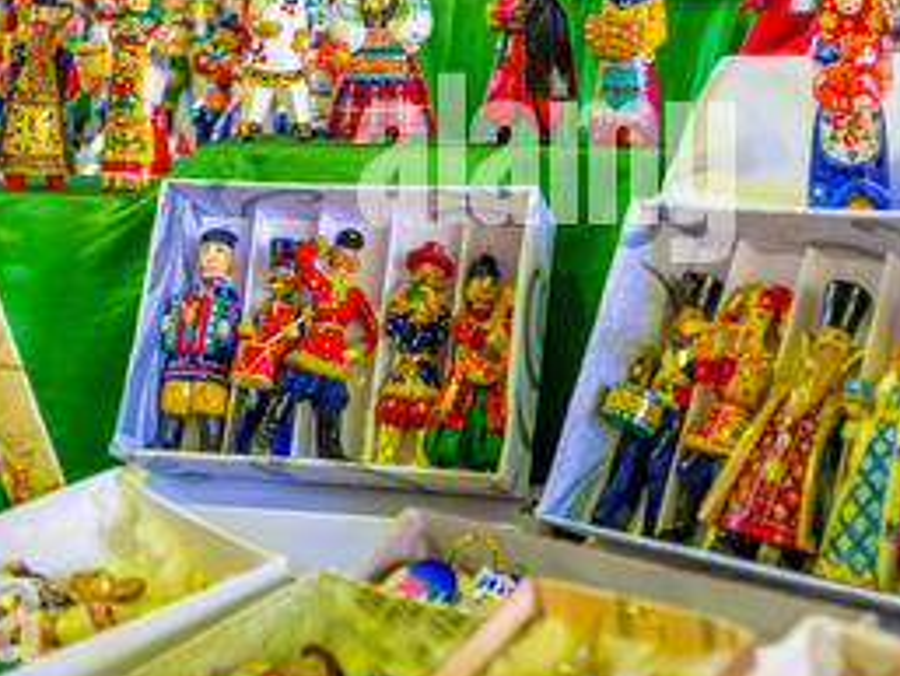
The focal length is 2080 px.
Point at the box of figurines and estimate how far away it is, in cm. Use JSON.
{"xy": [838, 404], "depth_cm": 83.3}
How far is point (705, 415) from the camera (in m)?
0.862
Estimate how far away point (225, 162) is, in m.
1.047
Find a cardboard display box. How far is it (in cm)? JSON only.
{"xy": [894, 285], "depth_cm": 85.4}
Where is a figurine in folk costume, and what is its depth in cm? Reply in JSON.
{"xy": [884, 457], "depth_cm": 79.2}
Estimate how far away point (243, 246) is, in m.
1.015
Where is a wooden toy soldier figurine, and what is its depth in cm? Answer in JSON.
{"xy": [793, 443], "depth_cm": 82.9}
